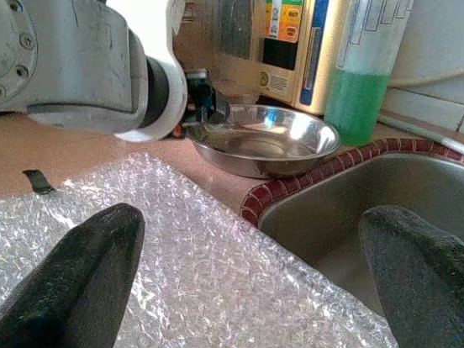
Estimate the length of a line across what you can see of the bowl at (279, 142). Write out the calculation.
True size ≈ 14.5 cm
Edge pixels: (193, 142), (339, 142)
Size in pixels = 339 - 193 = 146 px
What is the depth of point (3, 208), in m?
0.227
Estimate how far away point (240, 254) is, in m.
0.195
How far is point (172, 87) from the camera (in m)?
0.214
